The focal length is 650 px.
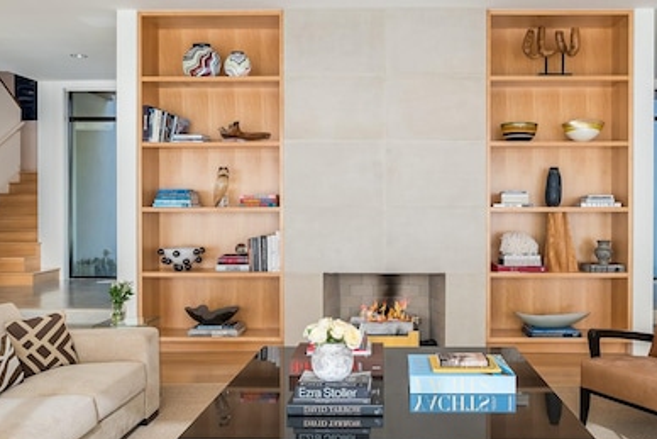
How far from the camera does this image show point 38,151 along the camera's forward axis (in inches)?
362

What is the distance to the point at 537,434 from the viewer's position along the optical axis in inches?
84.1

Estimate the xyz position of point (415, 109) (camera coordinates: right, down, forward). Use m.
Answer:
(0.67, -0.84, 4.94)

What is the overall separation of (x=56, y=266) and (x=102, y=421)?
6240 millimetres

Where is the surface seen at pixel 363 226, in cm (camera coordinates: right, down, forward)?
(27, 5, 501)

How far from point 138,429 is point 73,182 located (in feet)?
20.1

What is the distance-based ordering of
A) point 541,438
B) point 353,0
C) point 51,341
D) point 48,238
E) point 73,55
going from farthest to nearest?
point 48,238
point 73,55
point 353,0
point 51,341
point 541,438

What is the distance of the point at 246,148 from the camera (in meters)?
5.58

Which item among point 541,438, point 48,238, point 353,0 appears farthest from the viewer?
point 48,238

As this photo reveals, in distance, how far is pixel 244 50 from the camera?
5544 millimetres

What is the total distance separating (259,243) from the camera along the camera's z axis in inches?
206

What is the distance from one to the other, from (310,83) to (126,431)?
9.23ft

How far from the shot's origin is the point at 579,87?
5.30 metres

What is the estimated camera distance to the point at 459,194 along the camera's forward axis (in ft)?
16.2

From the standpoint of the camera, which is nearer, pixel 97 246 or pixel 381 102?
pixel 381 102

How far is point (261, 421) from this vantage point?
7.73ft

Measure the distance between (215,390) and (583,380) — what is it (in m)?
2.33

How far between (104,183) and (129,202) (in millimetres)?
4071

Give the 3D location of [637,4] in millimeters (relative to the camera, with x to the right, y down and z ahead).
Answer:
(2310, -1608, 4705)

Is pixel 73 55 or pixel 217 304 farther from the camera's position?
pixel 73 55

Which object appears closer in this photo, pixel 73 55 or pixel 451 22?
pixel 451 22

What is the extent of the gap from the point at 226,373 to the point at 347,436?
109 inches

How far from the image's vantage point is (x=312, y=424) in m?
2.30
